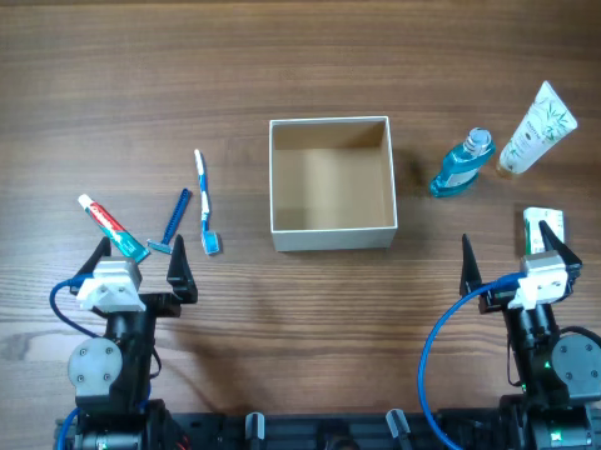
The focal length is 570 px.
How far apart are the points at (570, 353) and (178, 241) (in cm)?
47.4
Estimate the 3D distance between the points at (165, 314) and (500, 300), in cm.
41.3
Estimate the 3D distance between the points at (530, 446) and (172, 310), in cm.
44.6
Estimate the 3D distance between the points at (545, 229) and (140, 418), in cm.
54.0
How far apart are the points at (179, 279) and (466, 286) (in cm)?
34.6
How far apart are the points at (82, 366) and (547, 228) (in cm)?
56.9
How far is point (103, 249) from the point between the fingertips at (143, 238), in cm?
5.2
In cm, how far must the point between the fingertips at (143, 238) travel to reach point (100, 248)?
5.4
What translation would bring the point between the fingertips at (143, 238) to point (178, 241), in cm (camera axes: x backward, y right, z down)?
1.9, 5.1, 0.4
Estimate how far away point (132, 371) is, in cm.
62.0
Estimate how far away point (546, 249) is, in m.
0.739
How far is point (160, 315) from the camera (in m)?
0.731
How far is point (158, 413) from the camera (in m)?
0.671
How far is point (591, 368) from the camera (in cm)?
58.5
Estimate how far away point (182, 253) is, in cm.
74.5
